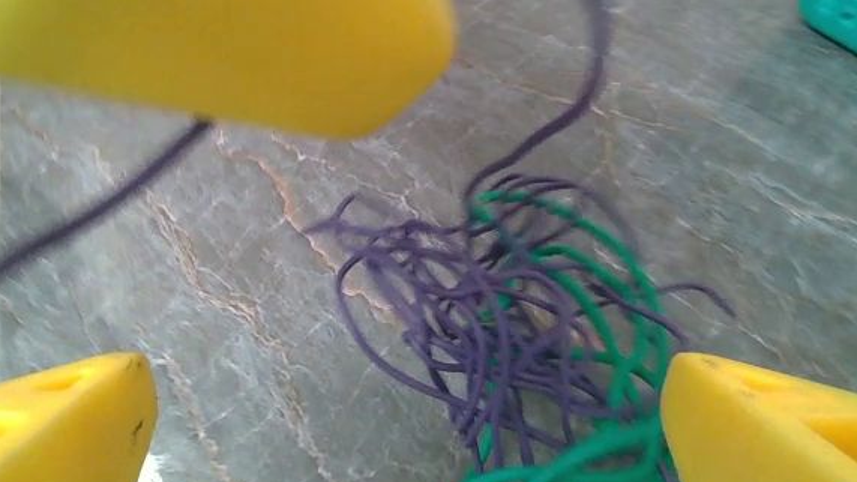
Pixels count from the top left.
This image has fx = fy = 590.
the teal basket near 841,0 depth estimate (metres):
0.233
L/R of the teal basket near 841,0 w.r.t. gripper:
right
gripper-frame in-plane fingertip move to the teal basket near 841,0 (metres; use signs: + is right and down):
(0.173, -0.029)
